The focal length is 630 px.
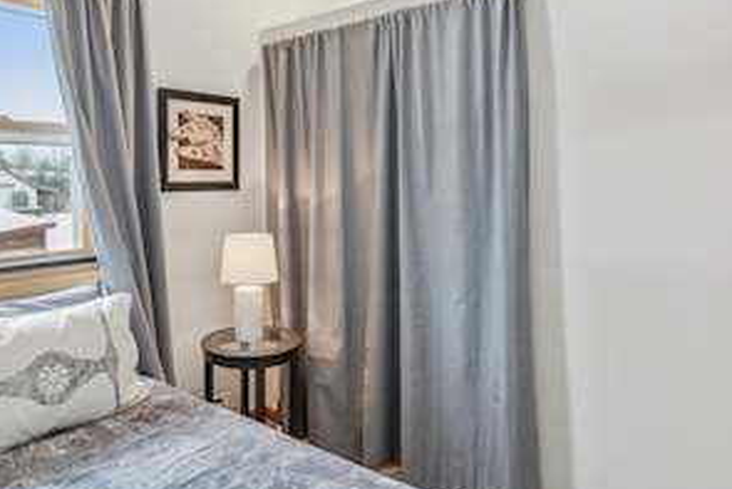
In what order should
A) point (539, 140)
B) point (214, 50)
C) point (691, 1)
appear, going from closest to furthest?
1. point (691, 1)
2. point (539, 140)
3. point (214, 50)

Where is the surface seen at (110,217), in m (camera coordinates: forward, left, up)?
(2.33, 1.00, 0.11)

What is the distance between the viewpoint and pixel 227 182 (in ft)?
9.85

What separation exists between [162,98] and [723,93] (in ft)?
6.95

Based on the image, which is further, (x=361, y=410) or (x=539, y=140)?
(x=361, y=410)

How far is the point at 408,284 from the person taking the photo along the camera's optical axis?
264 centimetres

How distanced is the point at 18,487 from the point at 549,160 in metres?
1.95

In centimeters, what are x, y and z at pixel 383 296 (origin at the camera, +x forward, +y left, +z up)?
(277, -6, -21)

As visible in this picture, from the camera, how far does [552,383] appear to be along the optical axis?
241 cm

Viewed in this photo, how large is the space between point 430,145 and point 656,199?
855 mm

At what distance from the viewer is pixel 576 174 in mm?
2265

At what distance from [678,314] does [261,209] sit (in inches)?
75.7

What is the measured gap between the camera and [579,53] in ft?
7.23

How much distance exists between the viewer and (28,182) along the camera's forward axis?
235 centimetres

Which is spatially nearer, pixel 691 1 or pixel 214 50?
pixel 691 1

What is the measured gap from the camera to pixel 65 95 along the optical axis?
7.29 ft

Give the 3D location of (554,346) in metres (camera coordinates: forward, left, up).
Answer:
(2.39, -0.67, -0.35)

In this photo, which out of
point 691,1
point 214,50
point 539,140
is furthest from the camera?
point 214,50

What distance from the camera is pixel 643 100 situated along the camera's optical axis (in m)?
2.09

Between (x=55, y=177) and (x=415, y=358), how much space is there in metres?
1.65

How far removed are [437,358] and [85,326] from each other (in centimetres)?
136

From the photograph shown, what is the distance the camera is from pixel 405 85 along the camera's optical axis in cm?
260
